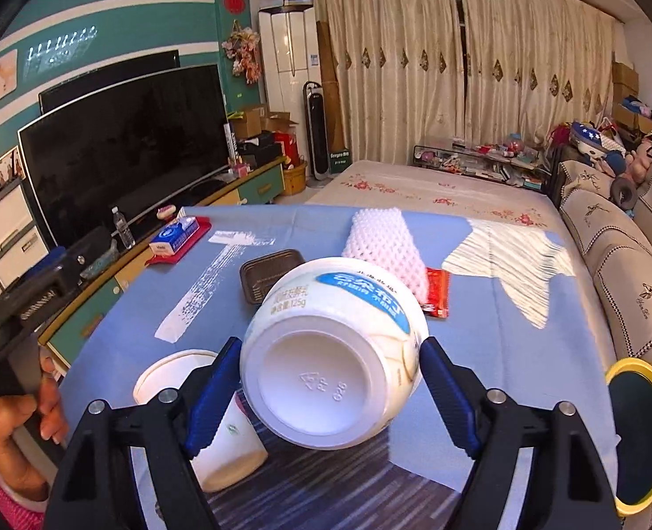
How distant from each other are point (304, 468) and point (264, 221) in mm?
339

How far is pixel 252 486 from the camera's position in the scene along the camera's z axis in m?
0.14

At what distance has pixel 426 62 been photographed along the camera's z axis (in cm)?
190.0

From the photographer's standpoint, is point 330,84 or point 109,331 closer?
point 109,331

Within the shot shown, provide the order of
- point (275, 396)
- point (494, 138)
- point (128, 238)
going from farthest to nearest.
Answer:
point (494, 138)
point (128, 238)
point (275, 396)

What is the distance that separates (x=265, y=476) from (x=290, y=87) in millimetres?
2651

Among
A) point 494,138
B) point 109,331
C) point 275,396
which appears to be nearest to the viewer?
point 275,396

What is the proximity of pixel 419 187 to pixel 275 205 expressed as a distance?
1672 millimetres

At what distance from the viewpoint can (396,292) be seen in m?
0.11

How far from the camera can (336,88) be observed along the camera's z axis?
2359 mm

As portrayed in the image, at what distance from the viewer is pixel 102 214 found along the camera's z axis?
1.14 meters

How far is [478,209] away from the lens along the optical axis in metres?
1.51

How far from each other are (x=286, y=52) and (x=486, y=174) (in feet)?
6.77

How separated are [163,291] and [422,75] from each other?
2718mm

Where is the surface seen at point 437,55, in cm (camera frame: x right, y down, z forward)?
(102.4, -196.5, 180.5)

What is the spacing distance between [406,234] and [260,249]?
19.0 centimetres

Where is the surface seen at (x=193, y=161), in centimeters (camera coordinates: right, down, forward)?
(-94.0, -74.1, 166.9)

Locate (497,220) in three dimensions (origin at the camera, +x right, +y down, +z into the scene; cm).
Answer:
(103.7, -27.8, 139.7)

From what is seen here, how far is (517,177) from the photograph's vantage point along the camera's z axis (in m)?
1.79

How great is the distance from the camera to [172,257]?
37.2 cm

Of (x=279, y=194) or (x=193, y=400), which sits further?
(x=279, y=194)

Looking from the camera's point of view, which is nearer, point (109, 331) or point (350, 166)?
point (109, 331)

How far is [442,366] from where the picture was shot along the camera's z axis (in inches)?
3.31
